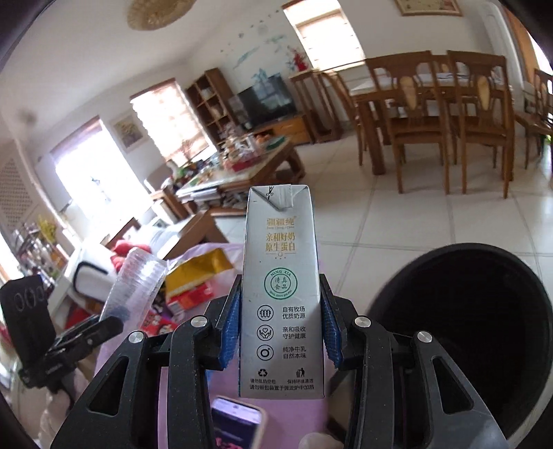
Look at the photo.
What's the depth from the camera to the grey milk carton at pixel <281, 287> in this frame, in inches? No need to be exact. In this image, the depth of the grey milk carton at pixel <281, 287> is roughly 5 in.
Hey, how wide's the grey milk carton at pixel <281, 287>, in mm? The grey milk carton at pixel <281, 287> is roughly 42 mm across.
